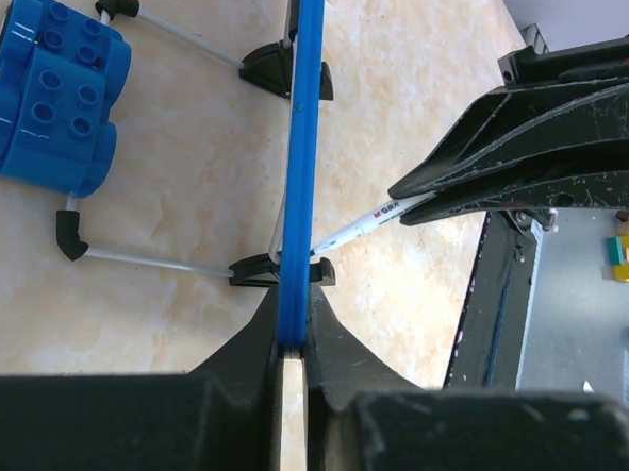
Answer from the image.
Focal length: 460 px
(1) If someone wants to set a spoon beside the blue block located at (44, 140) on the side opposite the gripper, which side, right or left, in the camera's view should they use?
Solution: Left.
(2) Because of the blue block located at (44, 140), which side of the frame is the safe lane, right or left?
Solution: Right.
